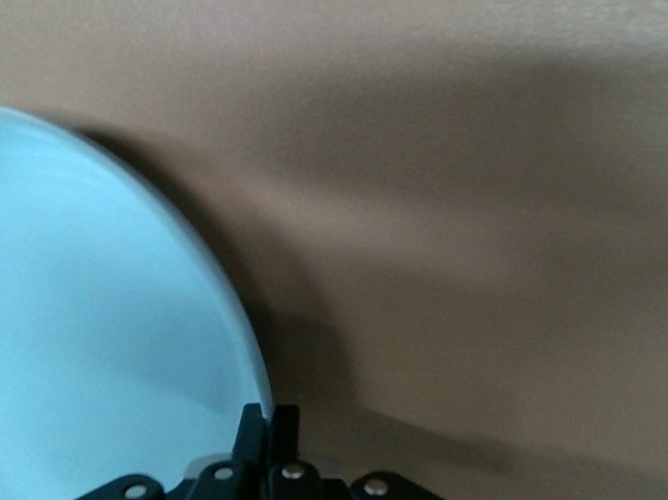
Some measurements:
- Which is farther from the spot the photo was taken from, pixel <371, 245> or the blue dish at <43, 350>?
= blue dish at <43, 350>
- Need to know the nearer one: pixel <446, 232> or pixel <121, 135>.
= pixel <446, 232>
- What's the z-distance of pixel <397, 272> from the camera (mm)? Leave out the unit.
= 140
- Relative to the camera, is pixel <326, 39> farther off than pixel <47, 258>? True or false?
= False
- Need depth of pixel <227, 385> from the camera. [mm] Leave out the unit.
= 166
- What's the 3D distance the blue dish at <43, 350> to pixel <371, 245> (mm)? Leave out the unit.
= 138
